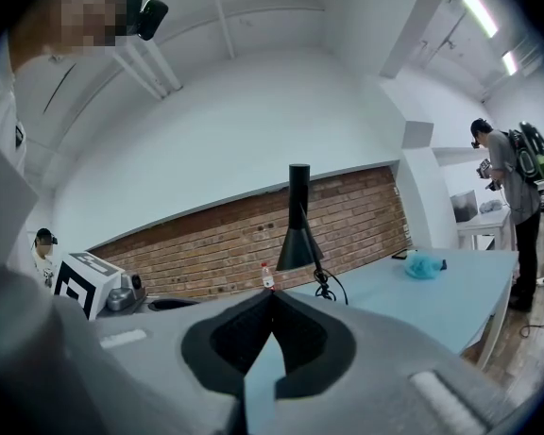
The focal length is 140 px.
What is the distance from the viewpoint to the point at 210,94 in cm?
98.6

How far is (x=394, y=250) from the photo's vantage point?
0.884 metres

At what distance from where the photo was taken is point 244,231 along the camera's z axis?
951 mm

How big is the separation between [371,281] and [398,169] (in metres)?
0.895

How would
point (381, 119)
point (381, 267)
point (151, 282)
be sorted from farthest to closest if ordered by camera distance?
point (151, 282)
point (381, 119)
point (381, 267)

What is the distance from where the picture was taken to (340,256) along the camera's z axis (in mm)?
907

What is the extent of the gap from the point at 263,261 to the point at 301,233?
2.137 ft

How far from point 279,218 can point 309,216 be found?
20.5 centimetres

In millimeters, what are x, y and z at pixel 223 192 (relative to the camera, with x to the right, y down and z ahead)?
(-302, -154, 857)

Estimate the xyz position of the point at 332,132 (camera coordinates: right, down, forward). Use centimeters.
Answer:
(42.7, -59.8, 88.0)

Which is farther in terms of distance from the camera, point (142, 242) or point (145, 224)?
point (142, 242)

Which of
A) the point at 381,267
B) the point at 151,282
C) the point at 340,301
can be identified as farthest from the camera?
the point at 151,282

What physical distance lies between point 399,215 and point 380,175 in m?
0.348

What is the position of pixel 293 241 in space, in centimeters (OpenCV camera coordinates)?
(5.2, 5.8, 34.4)

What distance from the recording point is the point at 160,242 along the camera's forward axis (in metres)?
0.965

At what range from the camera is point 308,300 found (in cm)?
9.1

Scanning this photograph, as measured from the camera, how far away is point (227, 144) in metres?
0.900

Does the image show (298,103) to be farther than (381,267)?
Yes

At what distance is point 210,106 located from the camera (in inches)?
37.95

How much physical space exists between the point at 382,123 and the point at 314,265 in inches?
48.14

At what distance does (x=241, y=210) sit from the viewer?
967 mm

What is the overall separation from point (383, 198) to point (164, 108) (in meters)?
2.128
